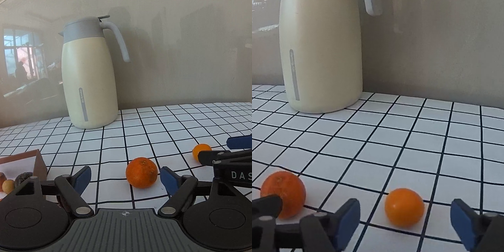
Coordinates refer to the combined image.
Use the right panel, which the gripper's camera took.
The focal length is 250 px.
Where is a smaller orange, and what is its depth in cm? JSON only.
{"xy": [404, 207], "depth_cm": 18.4}
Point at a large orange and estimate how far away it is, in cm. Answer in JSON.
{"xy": [287, 189], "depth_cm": 18.5}
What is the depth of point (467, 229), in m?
0.097
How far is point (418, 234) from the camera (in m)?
0.191
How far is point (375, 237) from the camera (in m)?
0.186
